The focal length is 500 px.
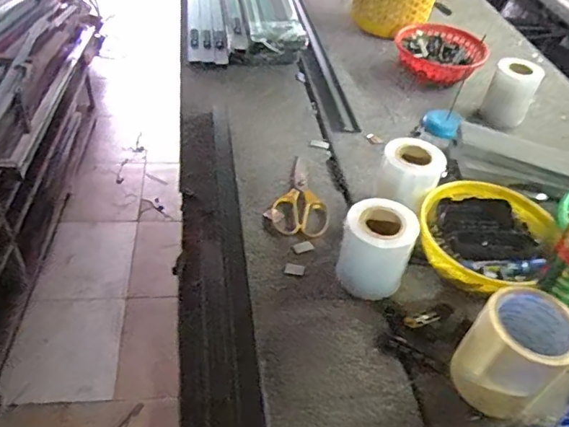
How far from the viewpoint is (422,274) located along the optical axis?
2.227 feet

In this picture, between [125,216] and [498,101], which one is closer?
[498,101]

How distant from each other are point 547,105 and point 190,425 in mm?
944

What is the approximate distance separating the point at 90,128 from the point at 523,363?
2394 millimetres

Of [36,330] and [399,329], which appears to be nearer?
[399,329]

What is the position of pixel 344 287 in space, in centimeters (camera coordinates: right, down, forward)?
(7.8, 9.7, 64.3)

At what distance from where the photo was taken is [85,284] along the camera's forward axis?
1897 mm

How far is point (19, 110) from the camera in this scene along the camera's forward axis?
4.490 feet

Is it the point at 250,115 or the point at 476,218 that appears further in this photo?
the point at 250,115

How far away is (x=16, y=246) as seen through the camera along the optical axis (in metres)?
1.601

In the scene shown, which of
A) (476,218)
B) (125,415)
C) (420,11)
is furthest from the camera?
(125,415)

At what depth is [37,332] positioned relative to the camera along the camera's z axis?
5.306ft

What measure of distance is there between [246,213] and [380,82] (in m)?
0.477

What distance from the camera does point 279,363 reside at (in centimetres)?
55.5

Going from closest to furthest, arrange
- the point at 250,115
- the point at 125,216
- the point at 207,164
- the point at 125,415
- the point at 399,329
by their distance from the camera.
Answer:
1. the point at 399,329
2. the point at 207,164
3. the point at 250,115
4. the point at 125,415
5. the point at 125,216

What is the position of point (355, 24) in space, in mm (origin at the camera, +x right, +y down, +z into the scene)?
(173, -462, 1238)

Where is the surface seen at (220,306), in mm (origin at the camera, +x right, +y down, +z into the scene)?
(-75, 108, 572)

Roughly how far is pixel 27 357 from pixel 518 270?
150.1 centimetres

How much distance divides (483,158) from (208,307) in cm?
52.1

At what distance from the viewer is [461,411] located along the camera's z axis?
532 millimetres

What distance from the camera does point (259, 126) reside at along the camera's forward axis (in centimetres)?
89.1

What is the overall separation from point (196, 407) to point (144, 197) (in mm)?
1774

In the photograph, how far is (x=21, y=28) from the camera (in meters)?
1.868
